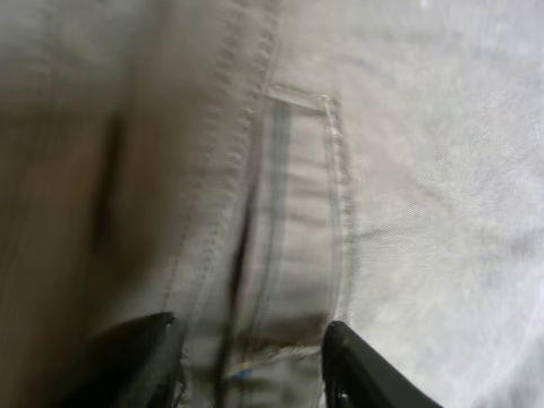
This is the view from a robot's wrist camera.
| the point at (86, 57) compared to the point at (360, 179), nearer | The point at (86, 57). |
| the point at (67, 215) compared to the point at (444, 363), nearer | The point at (67, 215). |
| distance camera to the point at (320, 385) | 0.115 meters. |
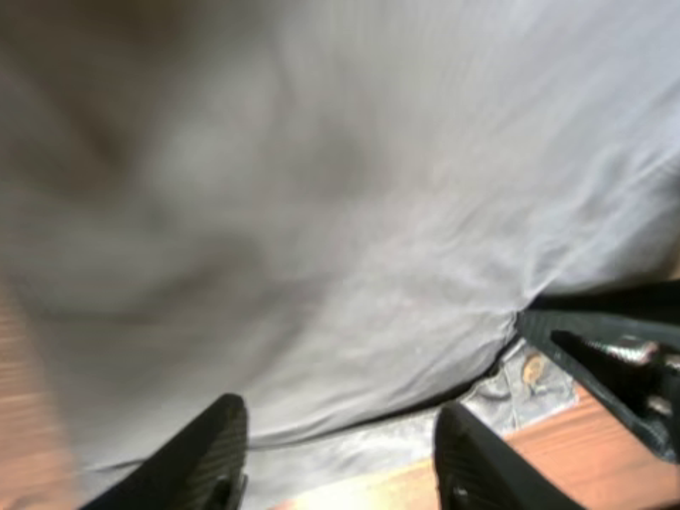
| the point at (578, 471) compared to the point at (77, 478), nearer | The point at (77, 478). |
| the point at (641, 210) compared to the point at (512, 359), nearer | The point at (641, 210). |
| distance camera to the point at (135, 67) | 0.135 meters. |
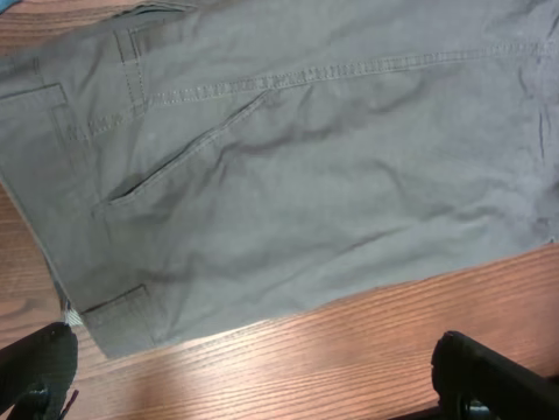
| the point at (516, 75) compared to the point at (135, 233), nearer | The point at (135, 233). |
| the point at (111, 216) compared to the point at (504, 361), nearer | The point at (504, 361). |
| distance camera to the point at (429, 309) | 0.420 meters. |
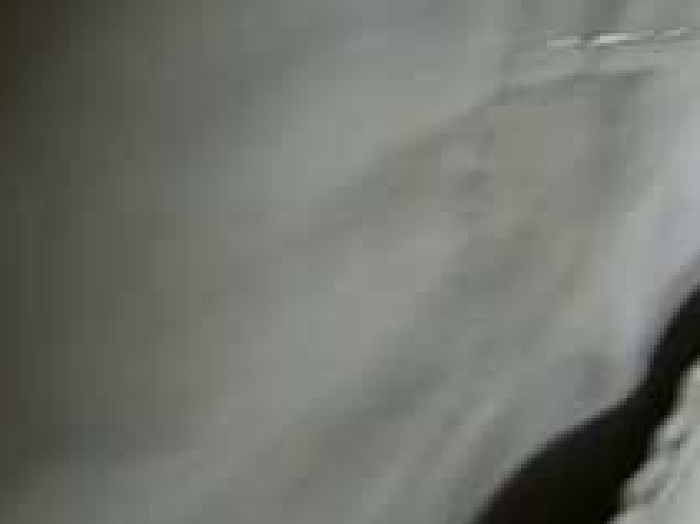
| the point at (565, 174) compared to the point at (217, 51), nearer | The point at (217, 51). |
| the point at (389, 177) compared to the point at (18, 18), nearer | The point at (18, 18). |
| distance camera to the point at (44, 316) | 0.092 meters. |
